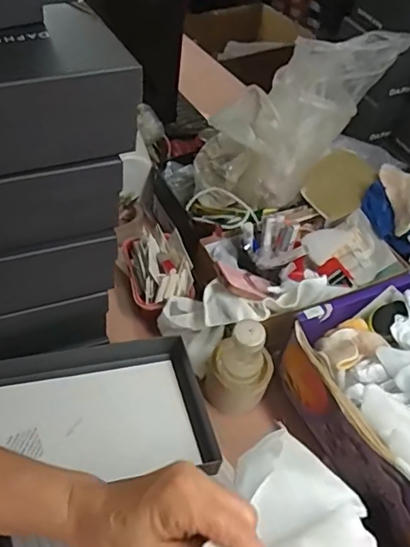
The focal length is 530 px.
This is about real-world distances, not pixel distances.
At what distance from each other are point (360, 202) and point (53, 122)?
67.3cm

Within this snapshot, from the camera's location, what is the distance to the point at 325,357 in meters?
0.730

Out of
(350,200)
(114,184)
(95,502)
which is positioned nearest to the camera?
(95,502)

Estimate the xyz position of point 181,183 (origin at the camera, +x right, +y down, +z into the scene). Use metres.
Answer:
(-0.050, -0.173, 1.026)

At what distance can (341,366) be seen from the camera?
0.728 m

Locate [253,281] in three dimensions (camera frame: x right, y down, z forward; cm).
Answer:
(7.0, 1.3, 84.7)

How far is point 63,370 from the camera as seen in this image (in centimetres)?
69.5

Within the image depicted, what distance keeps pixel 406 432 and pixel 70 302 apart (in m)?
0.431

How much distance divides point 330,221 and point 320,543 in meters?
0.717

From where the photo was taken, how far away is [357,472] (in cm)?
70.8

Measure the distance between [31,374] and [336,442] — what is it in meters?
0.413

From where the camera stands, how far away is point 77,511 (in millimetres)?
322

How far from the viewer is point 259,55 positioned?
2.170 meters

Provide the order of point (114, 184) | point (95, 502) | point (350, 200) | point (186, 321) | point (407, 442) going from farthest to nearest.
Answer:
1. point (350, 200)
2. point (186, 321)
3. point (407, 442)
4. point (114, 184)
5. point (95, 502)

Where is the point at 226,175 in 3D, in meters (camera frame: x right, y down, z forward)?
(0.031, -0.165, 0.908)

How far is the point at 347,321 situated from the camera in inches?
31.44

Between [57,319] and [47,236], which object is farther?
[57,319]

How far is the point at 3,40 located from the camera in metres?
0.505

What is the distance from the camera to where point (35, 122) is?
49.0 cm

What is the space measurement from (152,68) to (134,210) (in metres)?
0.340

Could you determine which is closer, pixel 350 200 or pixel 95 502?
pixel 95 502

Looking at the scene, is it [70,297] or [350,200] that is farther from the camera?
[350,200]

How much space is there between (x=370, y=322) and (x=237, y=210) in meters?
0.312
